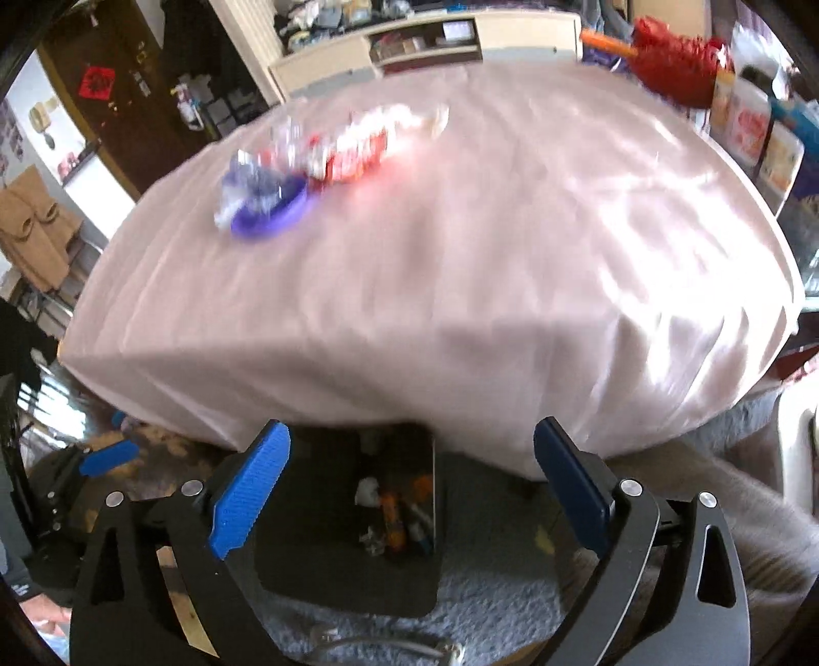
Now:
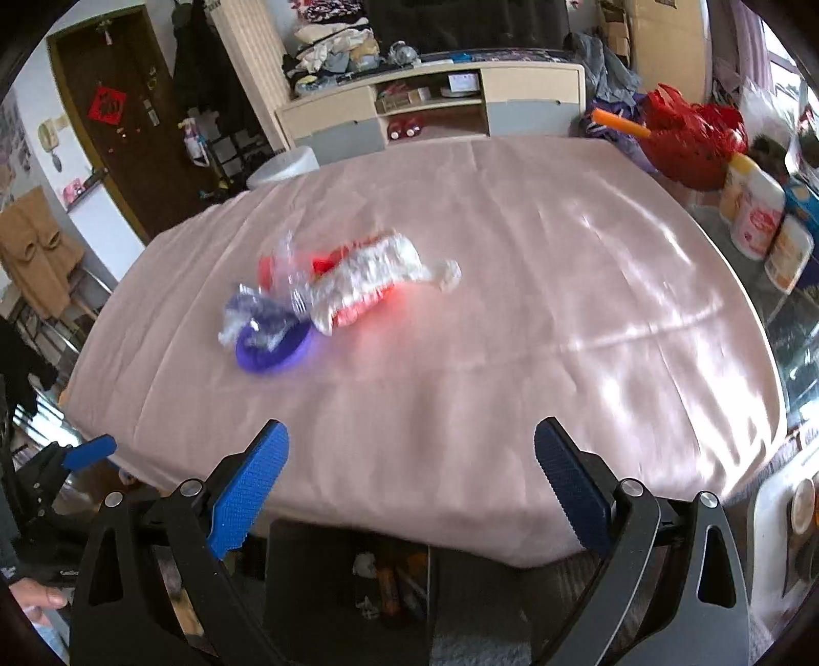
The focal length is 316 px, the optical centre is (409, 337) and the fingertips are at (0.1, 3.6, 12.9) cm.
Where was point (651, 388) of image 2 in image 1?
[654, 222]
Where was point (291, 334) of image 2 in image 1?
[285, 198]
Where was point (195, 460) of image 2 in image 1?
[179, 336]
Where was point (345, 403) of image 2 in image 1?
[337, 241]
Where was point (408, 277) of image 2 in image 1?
[399, 125]
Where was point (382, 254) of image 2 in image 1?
[375, 111]
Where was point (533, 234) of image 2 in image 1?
[523, 115]
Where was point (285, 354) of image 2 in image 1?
[279, 213]
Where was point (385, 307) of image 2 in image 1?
[379, 168]
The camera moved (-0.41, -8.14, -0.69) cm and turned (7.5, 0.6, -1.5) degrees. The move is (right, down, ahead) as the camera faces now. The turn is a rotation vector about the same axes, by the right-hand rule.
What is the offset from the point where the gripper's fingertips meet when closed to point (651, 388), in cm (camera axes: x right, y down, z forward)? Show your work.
Same point in image 1: (654, 222)
Lens distortion: too large to triangulate
Depth by eye ≈ 15.8 cm
Right of the camera ≈ 15.7 cm
Down from the camera ≈ 3.3 cm
From the fingertips = (right, down, depth) − fingertips = (15.7, 3.3, 15.8) − (0.1, 3.6, 12.9) = (15.6, -0.3, 2.9) cm
Between the fingers? no
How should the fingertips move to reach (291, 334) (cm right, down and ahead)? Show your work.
Same point in image 1: (285, 198)
Lens distortion: too large to triangulate
Depth by eye ≈ 23.9 cm
Right of the camera ≈ -9.4 cm
Down from the camera ≈ -0.2 cm
From the fingertips = (right, down, depth) − fingertips = (-9.4, -0.2, 23.9) − (0.1, 3.6, 12.9) = (-9.5, -3.8, 11.0) cm
Between the fingers? no
